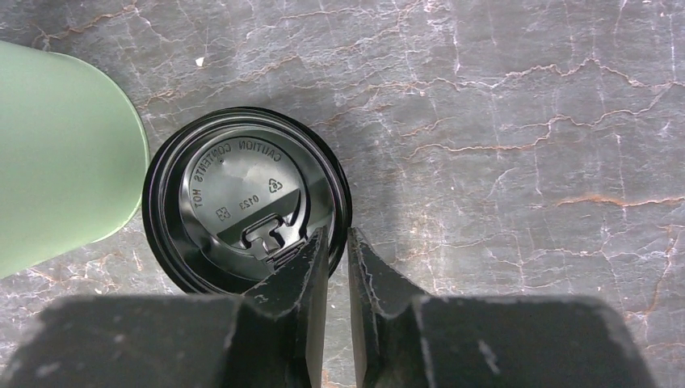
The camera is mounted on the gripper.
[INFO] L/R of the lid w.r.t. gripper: Left
